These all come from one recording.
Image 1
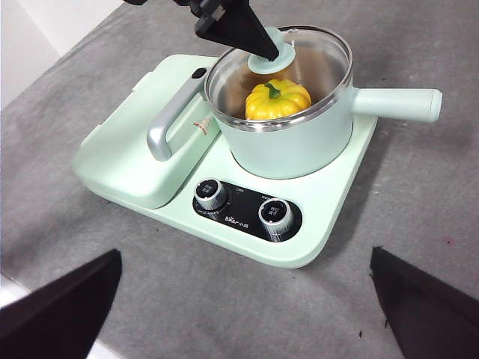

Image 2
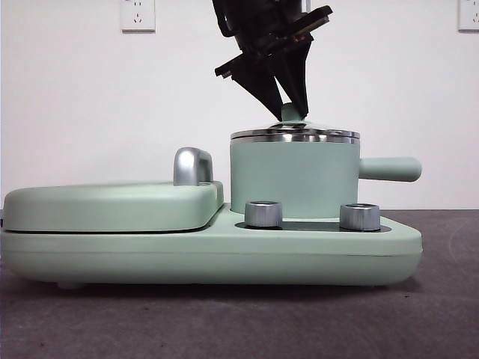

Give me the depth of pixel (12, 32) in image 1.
128.9 centimetres
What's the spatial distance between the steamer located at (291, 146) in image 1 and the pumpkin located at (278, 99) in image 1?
6.8 centimetres
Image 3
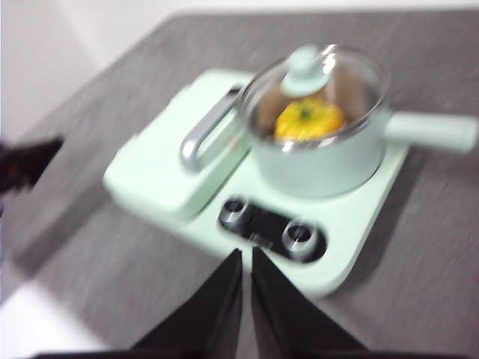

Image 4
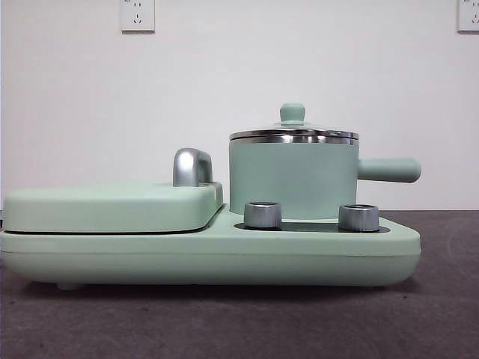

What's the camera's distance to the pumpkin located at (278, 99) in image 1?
37.5 centimetres
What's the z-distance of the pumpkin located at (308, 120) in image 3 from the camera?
37.4 centimetres
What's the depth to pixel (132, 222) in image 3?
51.7 centimetres
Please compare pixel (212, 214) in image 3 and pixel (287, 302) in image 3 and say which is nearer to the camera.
pixel (287, 302) in image 3
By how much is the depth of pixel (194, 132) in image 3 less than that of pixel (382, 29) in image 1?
17.3 centimetres
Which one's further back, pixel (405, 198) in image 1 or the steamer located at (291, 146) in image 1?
pixel (405, 198) in image 1
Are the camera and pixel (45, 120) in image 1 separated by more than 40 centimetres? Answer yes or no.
yes
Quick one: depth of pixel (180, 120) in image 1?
41.4 centimetres
